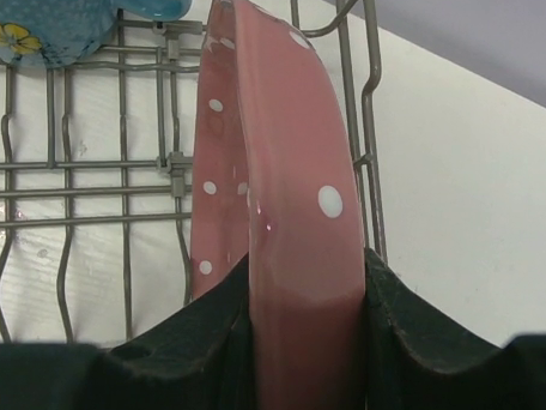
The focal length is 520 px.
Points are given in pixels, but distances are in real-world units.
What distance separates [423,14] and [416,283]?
18.6 cm

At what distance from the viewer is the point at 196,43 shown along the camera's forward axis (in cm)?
32.5

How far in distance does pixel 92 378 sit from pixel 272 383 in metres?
0.06

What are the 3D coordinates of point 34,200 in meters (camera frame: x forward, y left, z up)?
(0.290, 0.127, 0.002)

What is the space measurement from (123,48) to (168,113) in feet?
0.14

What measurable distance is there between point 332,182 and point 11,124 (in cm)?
24.5

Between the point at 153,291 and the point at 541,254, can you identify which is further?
the point at 541,254

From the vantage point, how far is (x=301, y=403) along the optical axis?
94 mm

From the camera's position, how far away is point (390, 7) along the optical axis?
356 mm

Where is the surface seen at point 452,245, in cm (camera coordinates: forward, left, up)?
(35.6, -12.6, -2.8)

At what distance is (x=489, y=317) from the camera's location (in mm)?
355

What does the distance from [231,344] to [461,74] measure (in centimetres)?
35.5

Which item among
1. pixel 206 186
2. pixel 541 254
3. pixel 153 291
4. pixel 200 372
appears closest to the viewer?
pixel 200 372

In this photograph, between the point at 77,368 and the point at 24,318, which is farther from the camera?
the point at 24,318

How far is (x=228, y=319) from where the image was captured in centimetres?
9.2

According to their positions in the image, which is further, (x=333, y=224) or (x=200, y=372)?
(x=333, y=224)

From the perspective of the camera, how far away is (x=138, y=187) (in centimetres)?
30.1

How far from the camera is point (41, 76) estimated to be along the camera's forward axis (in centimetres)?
30.0

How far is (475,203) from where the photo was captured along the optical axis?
36.6 cm

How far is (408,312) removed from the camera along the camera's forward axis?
93mm

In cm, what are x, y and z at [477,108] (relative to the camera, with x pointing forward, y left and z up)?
(37.9, -15.5, 7.3)

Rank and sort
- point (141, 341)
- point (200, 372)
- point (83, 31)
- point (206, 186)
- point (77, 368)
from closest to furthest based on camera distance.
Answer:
1. point (77, 368)
2. point (200, 372)
3. point (141, 341)
4. point (206, 186)
5. point (83, 31)

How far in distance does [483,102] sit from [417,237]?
0.401 ft
